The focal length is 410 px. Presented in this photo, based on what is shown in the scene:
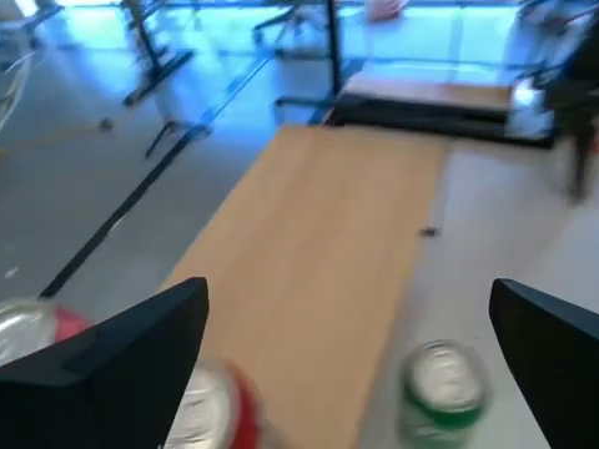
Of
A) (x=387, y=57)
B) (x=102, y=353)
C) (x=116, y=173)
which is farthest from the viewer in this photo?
(x=387, y=57)

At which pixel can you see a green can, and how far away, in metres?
[441, 387], 0.283 metres

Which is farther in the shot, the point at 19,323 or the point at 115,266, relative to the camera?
the point at 115,266

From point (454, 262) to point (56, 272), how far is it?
1.81 meters

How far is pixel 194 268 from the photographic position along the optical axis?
36.1 cm

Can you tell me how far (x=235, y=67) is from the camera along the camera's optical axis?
2834 mm

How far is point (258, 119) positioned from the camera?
7.775ft

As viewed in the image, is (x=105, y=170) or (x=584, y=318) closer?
(x=584, y=318)

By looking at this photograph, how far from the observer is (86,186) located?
2175 mm

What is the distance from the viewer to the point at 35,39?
3.78m

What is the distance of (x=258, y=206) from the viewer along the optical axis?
15.84 inches

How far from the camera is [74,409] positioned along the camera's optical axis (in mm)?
59

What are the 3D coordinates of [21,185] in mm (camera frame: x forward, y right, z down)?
(2277, -1580, -224)

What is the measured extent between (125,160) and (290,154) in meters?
2.10

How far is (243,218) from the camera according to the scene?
39.3cm

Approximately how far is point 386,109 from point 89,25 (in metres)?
3.86

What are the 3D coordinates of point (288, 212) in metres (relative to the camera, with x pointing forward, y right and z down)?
(0.391, -0.010, -0.011)

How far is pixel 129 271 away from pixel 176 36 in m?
2.39
